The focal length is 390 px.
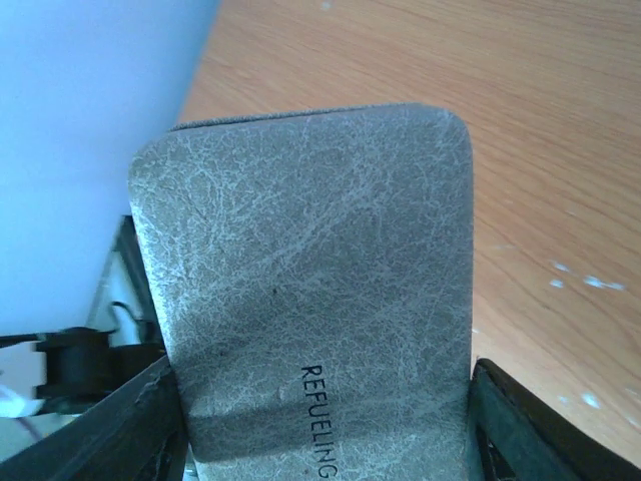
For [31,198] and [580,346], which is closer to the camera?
[580,346]

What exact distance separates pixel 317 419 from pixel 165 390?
0.03 m

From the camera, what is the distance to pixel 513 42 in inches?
9.40

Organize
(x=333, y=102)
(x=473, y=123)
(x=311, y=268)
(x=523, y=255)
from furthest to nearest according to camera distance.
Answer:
1. (x=333, y=102)
2. (x=473, y=123)
3. (x=523, y=255)
4. (x=311, y=268)

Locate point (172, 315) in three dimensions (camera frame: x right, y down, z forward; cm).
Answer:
(-2.9, 1.5, 7.7)

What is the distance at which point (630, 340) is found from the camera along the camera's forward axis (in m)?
0.19

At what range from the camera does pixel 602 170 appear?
0.20m

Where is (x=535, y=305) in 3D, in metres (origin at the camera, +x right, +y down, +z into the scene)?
(0.120, 0.037, 0.217)

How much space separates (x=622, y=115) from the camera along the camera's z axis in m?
0.20

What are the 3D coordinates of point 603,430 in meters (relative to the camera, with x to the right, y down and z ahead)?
(0.139, 0.094, 0.191)

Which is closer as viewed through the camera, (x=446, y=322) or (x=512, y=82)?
(x=446, y=322)

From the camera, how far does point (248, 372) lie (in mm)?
81

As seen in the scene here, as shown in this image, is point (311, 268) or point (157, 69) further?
point (157, 69)

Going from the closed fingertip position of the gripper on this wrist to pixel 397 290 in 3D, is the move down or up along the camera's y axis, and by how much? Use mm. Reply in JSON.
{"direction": "up", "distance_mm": 22}

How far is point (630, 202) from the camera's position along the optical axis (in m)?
0.19

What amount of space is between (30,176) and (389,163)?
26.97 inches

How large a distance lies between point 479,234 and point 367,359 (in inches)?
7.38

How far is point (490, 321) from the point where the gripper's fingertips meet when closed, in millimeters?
172

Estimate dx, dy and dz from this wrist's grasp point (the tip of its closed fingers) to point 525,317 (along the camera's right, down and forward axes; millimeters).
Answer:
(115, 12, 125)

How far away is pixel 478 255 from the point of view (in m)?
0.24

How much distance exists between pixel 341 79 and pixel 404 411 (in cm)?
31.2

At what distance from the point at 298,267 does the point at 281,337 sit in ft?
0.05

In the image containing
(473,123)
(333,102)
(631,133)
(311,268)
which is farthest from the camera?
(333,102)

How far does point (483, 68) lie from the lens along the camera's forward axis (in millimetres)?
251

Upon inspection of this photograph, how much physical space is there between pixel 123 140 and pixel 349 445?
659 millimetres

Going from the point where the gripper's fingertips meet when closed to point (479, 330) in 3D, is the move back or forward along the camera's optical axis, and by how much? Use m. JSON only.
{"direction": "forward", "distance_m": 0.143}

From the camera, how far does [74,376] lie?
40.1 cm
